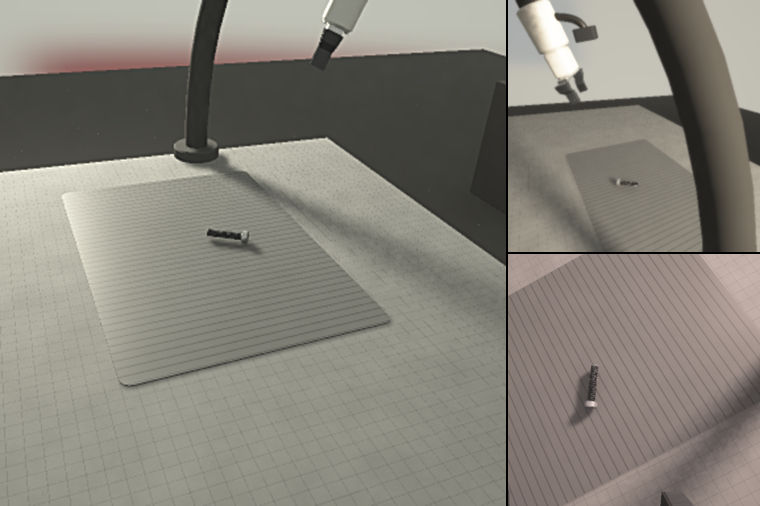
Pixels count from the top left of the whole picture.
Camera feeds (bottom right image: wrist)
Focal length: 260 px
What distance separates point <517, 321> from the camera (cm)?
Estimated at 40 cm.
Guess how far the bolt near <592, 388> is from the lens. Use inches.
It's 14 in away.
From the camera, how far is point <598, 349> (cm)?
39 cm, roughly.
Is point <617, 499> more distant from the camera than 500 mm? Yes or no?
No.
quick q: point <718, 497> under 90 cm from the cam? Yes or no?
Yes.
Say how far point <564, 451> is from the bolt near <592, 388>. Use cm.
That's roughly 10 cm.
